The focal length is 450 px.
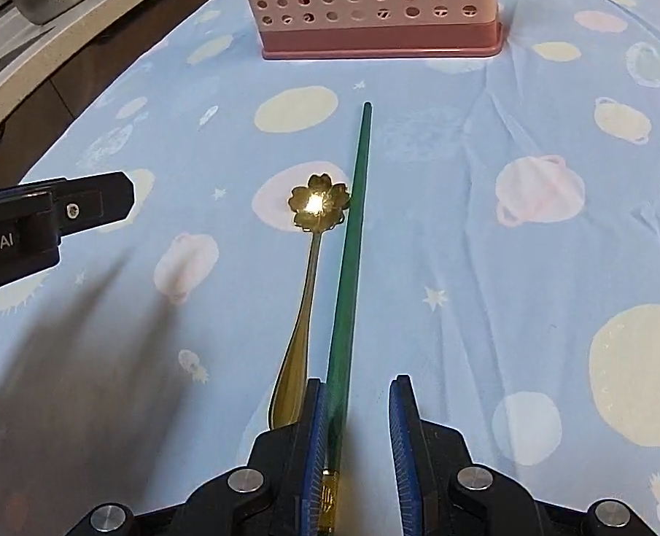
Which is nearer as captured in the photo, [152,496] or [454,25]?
[152,496]

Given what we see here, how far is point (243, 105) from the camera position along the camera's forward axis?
0.956 ft

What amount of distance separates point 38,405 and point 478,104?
0.280 metres

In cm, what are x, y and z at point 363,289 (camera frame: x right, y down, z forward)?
(1.3, 0.8, 17.5)

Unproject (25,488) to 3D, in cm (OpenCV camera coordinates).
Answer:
(-13.9, 9.7, 15.2)

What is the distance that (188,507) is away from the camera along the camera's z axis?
0.226ft

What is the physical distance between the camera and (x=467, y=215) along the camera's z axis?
0.608 ft

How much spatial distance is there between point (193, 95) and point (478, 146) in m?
0.225

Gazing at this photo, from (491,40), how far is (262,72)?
0.167 meters

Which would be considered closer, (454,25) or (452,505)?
(452,505)

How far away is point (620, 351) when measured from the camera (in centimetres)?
13.2

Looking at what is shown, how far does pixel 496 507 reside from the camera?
0.067m

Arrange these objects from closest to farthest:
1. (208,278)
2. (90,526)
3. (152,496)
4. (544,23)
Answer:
(90,526), (152,496), (208,278), (544,23)

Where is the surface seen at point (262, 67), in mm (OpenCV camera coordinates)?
(-54, -156, 326)

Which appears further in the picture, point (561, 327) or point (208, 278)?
point (208, 278)

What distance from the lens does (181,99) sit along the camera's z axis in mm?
325

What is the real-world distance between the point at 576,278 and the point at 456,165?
0.081 meters

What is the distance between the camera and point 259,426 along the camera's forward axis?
0.150 m

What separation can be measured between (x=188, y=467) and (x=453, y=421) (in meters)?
0.094

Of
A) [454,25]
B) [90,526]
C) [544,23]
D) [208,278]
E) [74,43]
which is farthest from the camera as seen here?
[74,43]

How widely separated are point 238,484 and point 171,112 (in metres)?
0.306

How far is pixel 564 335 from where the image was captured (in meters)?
0.142

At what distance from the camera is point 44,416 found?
0.174 m
